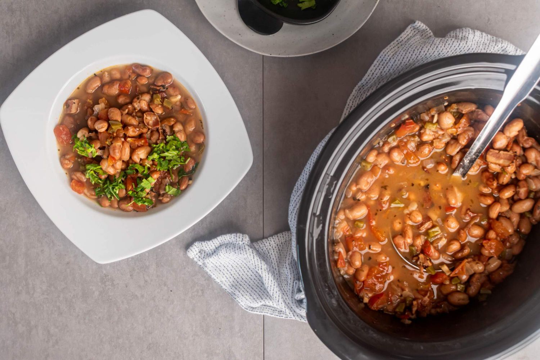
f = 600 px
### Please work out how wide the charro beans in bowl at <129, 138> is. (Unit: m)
roughly 0.149 meters

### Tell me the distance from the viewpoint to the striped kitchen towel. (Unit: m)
roughly 0.643 meters

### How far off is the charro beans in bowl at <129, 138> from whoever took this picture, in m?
roughly 0.612 meters

